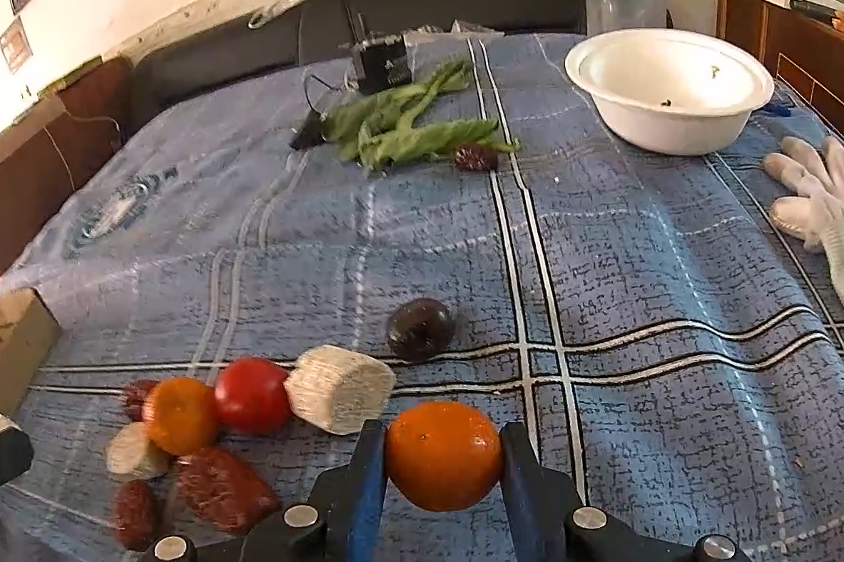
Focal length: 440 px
the pale chunk at (343, 388)_width (centimeters) ... 3.7
greater camera distance (the orange at (444, 457), the white bowl at (669, 90)) ... white bowl
sensor-to-dark round fruit at (419, 329) distance (centimeters) ... 16.4
the tomato at (252, 396) vs the date at (475, 157) closest ... tomato
estimated depth of the pale chunk at (343, 388) (centimeters) ... 14.1
